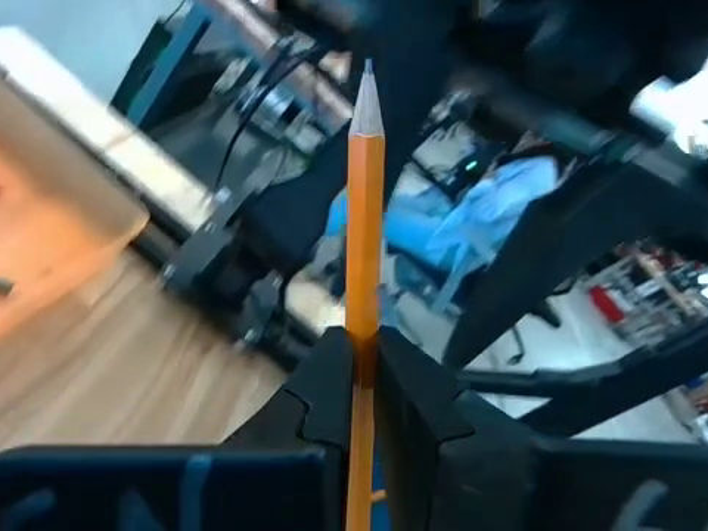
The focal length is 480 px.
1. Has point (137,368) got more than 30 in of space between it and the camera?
No.
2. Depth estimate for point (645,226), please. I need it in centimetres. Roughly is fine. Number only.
16
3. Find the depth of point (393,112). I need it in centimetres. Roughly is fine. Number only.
17
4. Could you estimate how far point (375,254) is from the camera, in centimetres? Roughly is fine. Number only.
10
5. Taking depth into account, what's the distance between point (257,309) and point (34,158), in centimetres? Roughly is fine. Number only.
28
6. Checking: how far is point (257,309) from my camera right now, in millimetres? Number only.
530
